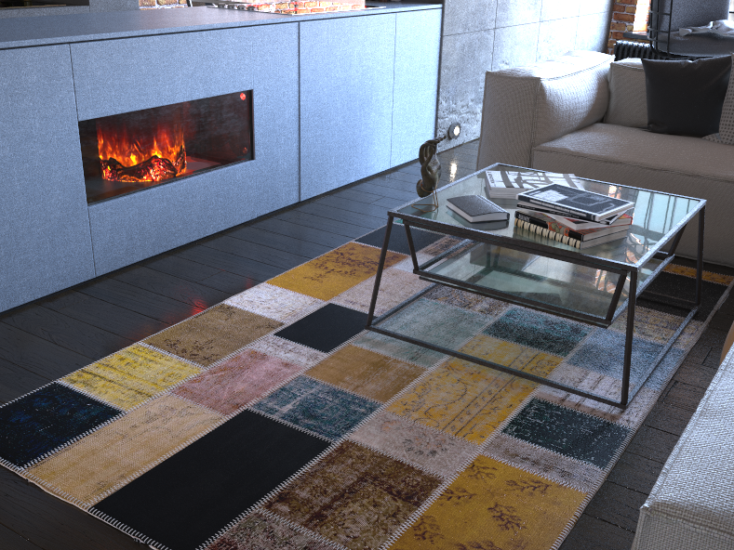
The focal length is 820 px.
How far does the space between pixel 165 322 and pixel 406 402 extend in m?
0.90

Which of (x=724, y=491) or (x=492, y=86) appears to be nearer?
(x=724, y=491)

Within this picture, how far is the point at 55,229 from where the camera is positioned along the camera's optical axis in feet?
9.11

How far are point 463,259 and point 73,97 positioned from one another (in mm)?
1381

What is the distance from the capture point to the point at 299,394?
2250 mm

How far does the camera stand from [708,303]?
2.91 m

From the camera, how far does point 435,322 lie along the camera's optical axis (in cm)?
270

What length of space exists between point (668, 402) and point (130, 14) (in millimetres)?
2567

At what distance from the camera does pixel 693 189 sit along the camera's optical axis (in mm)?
3243

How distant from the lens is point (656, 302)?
2.91 meters

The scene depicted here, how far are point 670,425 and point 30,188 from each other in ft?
6.76

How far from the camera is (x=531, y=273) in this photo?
2.62m

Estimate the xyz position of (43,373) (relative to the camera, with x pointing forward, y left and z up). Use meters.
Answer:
(2.34, 0.91, -0.28)

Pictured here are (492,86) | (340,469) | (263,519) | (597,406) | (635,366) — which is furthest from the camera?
(492,86)

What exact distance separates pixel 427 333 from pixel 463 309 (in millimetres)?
239

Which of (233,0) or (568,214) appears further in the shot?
(233,0)

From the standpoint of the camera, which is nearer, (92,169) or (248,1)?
(92,169)

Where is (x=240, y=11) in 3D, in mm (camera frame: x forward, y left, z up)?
(3716, 561, 1171)

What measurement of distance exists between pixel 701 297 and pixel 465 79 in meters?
2.47

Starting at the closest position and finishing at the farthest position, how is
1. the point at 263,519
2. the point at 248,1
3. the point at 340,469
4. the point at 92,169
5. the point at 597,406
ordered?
the point at 263,519 < the point at 340,469 < the point at 597,406 < the point at 92,169 < the point at 248,1

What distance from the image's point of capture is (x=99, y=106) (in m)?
2.82

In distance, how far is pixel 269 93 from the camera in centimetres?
354

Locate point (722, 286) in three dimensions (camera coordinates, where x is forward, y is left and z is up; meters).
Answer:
(3.07, -1.33, -0.04)
